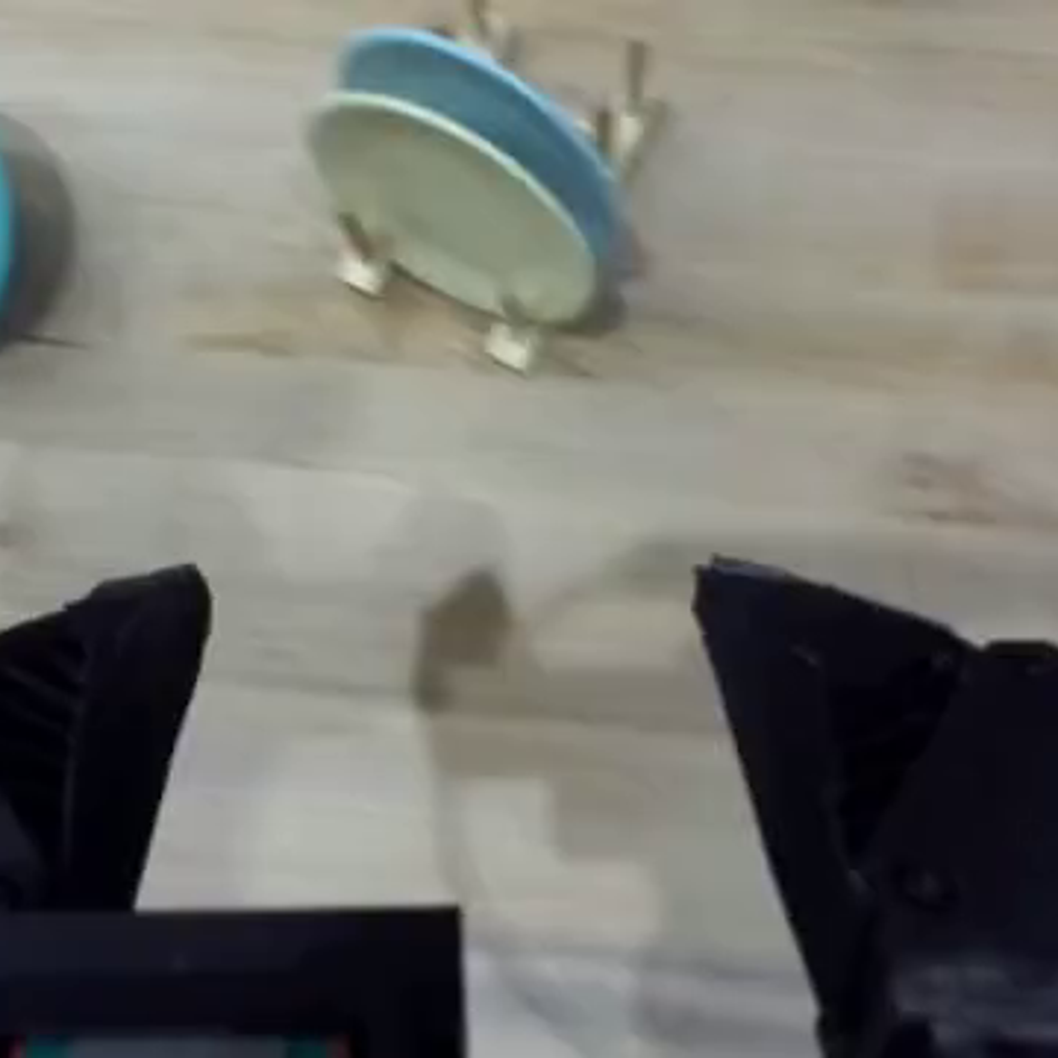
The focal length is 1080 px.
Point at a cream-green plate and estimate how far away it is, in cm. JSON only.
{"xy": [474, 224], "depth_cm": 37.8}
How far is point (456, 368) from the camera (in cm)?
44.3
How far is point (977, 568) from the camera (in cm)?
41.5
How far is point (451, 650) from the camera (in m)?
0.432
